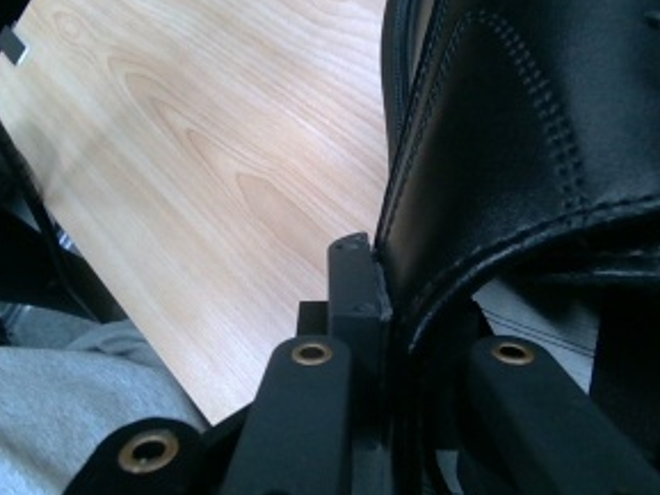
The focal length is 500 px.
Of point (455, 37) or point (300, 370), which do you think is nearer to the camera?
point (300, 370)

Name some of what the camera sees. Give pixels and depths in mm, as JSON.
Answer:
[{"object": "boot", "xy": [592, 124], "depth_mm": 77}]

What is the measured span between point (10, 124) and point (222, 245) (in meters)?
0.277

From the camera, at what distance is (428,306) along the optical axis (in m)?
0.080

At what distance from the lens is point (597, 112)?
0.078m

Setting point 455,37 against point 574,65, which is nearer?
point 574,65

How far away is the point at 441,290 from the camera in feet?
0.260

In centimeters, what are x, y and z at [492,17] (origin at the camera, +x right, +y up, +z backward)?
(3.1, 4.4, -9.4)

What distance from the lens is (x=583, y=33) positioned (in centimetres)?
8.4

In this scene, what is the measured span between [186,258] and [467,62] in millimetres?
274

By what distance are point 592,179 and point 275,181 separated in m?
0.252

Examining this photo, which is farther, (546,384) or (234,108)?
(234,108)

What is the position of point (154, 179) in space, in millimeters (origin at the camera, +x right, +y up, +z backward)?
(-126, 49, -360)

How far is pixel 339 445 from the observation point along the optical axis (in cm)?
5.6

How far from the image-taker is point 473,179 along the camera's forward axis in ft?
0.276

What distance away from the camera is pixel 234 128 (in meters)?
0.335

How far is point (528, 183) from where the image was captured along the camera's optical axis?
0.256ft

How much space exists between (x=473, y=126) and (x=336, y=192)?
20.5 cm
